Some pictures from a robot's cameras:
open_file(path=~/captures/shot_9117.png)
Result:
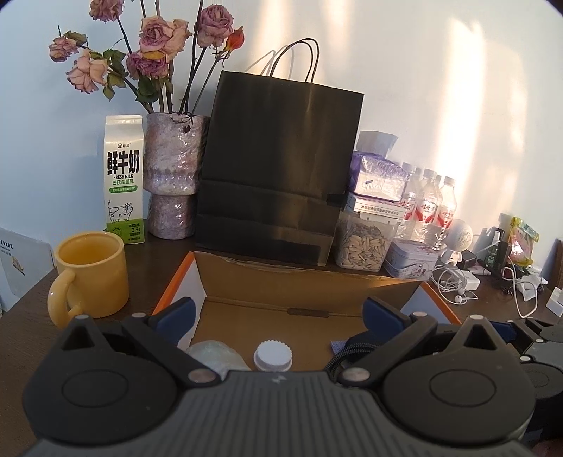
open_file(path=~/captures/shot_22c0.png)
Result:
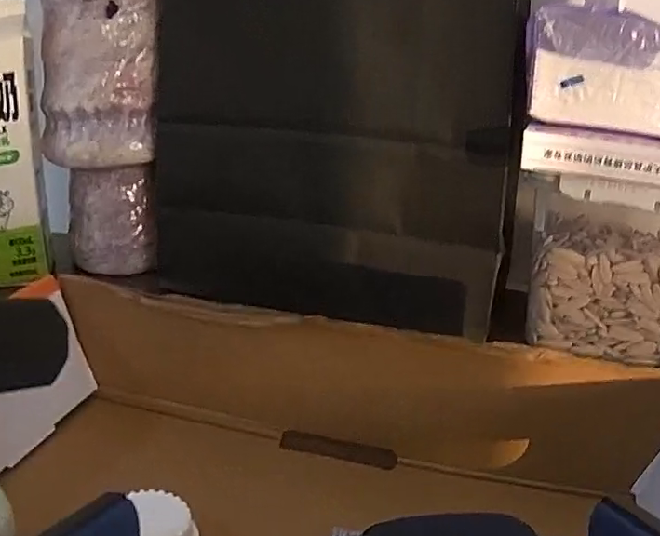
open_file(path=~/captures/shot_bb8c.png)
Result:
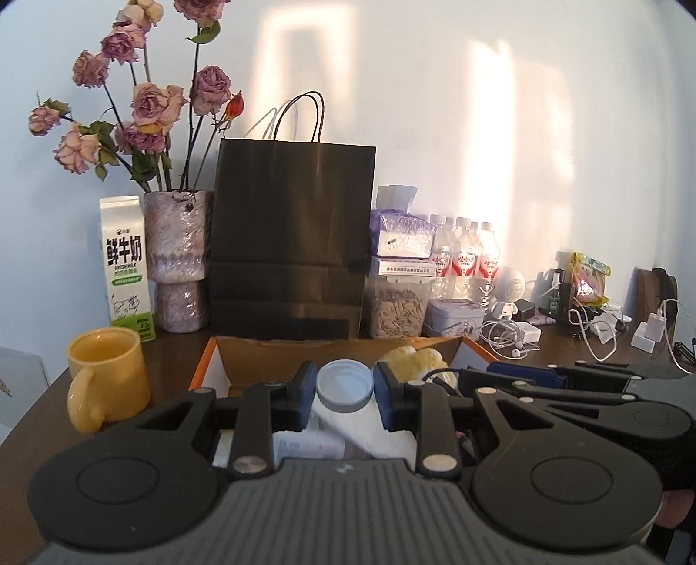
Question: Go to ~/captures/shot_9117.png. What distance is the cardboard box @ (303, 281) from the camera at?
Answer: ~331 millimeters

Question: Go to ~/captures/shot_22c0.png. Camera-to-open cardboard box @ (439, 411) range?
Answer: ~307 millimeters

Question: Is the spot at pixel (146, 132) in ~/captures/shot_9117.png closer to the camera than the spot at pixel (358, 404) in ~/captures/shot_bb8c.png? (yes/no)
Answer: no

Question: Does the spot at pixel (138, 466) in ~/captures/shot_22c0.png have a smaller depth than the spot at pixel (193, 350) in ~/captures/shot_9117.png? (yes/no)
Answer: no

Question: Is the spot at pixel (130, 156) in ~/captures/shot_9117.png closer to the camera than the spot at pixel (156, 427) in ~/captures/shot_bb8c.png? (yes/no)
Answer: no

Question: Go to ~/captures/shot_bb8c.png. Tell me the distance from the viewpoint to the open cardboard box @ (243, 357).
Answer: ~366 millimeters

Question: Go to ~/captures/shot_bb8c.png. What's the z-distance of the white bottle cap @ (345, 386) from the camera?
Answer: ~128 millimeters

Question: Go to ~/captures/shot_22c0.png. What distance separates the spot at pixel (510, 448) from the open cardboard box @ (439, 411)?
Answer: ~37 millimeters

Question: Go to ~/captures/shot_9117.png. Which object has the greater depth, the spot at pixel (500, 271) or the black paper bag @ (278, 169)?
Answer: the spot at pixel (500, 271)

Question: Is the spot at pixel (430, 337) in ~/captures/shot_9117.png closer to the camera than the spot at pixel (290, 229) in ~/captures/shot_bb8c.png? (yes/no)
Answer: yes

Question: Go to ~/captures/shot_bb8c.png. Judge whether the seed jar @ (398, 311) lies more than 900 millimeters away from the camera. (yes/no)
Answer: no

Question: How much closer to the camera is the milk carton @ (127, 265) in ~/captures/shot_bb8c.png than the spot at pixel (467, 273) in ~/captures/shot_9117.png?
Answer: 95 millimeters

